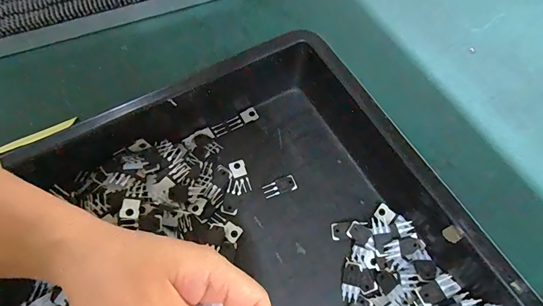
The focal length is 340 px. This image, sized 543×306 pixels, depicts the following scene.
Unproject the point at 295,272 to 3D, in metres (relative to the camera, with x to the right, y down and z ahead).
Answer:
(0.022, 0.110, 0.309)

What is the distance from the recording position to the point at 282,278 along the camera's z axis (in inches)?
12.05

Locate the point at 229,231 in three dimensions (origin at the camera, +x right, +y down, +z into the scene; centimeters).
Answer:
(-3.9, 7.4, 31.6)

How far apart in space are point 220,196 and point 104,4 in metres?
0.285

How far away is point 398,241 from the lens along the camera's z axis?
0.296m

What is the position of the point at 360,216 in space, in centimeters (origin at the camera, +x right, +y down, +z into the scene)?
(8.6, 6.2, 32.7)

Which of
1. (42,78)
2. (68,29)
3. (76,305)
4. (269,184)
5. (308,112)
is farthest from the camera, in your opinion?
(42,78)

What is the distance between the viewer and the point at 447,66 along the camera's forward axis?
430 millimetres

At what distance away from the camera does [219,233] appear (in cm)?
31.4

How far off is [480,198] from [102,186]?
1.247 feet

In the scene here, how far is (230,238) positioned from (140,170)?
104 mm

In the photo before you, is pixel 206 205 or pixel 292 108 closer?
pixel 206 205

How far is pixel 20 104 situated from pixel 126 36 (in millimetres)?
179

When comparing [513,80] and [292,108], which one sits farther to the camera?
[513,80]

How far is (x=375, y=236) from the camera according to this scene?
305 mm

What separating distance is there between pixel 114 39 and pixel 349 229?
0.386m

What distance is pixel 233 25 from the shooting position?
0.500 m

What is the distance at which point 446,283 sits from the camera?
0.280 metres

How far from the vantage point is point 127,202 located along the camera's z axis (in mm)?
297

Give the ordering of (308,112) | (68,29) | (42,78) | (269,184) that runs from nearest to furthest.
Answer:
(269,184)
(308,112)
(68,29)
(42,78)

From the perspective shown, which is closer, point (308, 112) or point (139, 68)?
point (308, 112)

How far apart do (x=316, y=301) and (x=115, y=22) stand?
1.332ft

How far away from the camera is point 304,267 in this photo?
31.1 centimetres
